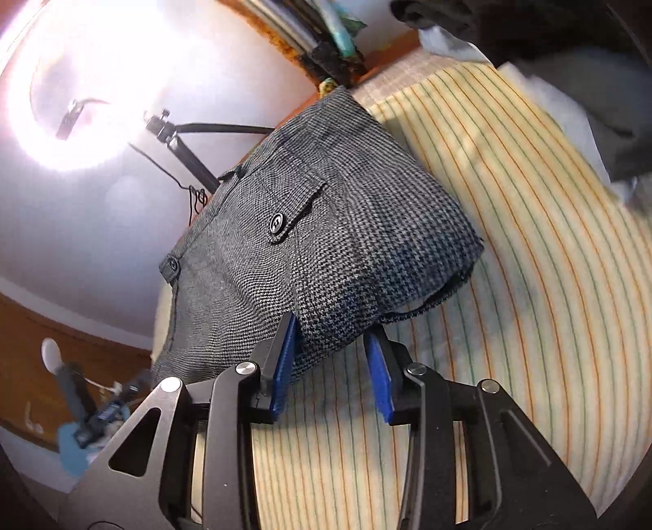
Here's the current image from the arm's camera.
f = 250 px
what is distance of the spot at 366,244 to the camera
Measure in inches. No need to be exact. I'd say 4 inches.
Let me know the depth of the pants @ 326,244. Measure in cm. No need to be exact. That's 12 centimeters.
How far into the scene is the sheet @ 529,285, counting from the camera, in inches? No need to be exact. The depth is 4 inches.
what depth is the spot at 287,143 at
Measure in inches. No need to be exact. Roughly 9 inches.
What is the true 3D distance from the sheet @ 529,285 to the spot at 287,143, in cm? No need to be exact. Close to 23 centimeters.
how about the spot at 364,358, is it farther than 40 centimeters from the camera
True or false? False
